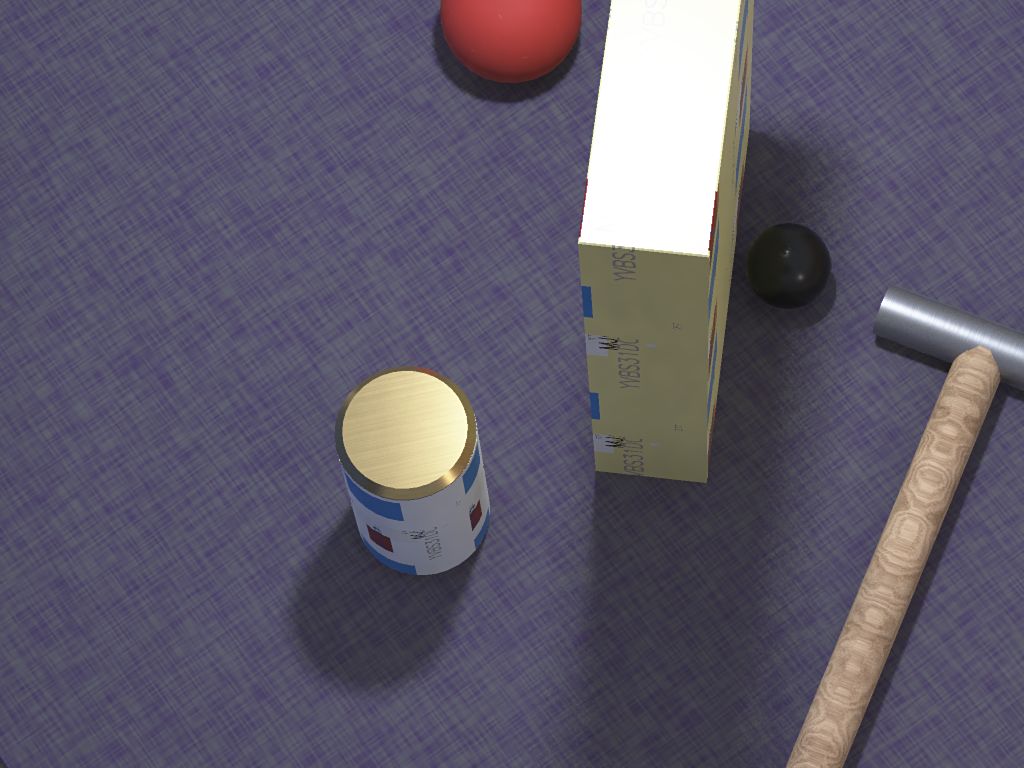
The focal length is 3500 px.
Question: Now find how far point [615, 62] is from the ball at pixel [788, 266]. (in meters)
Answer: About 0.26 m.

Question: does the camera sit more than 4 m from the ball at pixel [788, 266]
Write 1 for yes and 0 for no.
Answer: 0

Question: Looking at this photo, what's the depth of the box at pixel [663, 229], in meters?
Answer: 1.47 m.

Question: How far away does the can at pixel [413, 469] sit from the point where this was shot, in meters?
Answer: Roughly 1.61 m.

